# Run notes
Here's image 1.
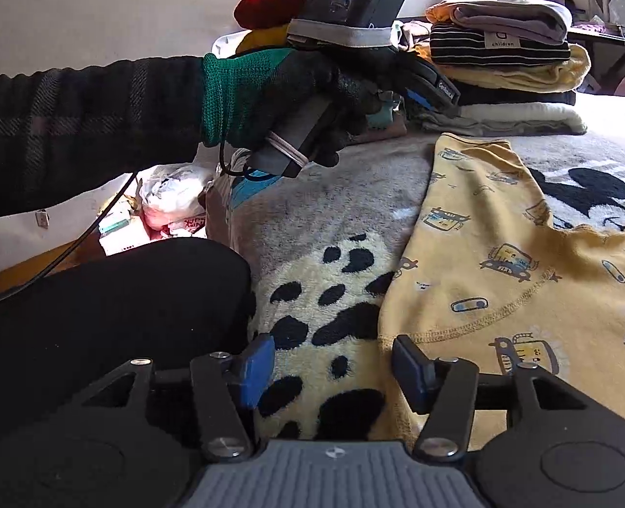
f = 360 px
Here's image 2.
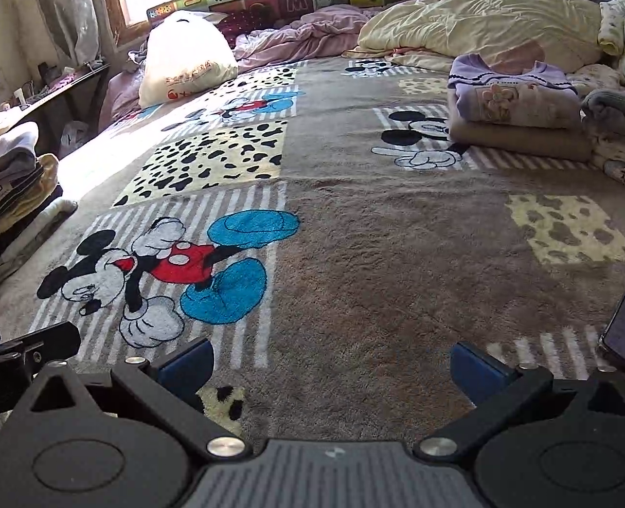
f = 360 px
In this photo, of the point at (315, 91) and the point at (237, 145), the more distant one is the point at (315, 91).
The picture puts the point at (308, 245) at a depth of 39.3 centimeters.
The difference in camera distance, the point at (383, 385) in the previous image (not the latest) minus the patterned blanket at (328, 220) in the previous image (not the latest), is -14.4 centimeters.
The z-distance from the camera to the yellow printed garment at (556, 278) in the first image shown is 17.2 centimeters.
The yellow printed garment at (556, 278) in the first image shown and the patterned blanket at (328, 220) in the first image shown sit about 18.1 centimeters from each other.
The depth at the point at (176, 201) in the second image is 52.4 centimeters.
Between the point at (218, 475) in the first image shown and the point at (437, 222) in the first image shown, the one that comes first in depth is the point at (218, 475) in the first image shown.
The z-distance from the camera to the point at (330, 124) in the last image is 65.9 centimeters.
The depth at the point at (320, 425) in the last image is 24.4 centimeters.
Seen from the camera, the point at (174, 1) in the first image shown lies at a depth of 126.5 centimeters.
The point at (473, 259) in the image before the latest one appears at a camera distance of 20.5 centimeters.
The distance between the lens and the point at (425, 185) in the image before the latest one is 31.0 centimeters.
